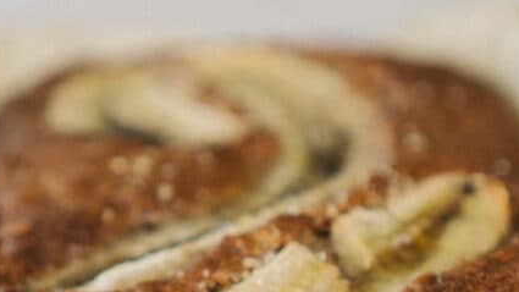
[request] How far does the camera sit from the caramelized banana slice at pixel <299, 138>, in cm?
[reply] roughly 35.6 cm
